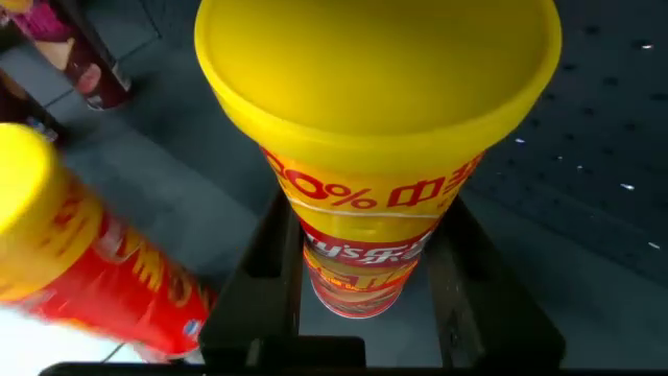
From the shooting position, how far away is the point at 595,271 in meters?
0.307

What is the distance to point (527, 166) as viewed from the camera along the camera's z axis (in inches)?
11.79

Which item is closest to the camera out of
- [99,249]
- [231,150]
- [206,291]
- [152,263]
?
[99,249]

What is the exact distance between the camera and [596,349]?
0.894 feet

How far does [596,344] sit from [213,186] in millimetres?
381

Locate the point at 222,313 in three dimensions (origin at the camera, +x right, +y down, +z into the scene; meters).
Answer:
(-0.023, 0.027, 0.073)

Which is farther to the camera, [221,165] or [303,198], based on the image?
[221,165]

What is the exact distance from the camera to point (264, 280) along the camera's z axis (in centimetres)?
8.1

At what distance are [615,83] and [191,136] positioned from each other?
16.32 inches

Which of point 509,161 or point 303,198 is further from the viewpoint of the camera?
point 509,161

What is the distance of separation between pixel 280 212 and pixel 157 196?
33.3 centimetres

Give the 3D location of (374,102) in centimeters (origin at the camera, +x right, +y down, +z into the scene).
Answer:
(0.6, -1.3, 5.3)

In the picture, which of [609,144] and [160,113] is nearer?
[609,144]

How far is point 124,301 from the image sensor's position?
184mm

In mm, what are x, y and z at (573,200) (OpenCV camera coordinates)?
(205, 13, 295)

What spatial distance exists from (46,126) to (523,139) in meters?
0.502

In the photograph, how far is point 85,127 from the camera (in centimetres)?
45.5

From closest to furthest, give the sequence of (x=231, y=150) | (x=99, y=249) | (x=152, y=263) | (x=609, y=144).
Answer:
(x=99, y=249)
(x=152, y=263)
(x=609, y=144)
(x=231, y=150)

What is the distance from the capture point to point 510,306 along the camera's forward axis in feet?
0.249

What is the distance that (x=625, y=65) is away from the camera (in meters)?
0.205

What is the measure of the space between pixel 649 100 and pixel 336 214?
24.1cm

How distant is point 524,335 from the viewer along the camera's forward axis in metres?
0.070

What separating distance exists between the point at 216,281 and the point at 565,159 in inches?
12.38
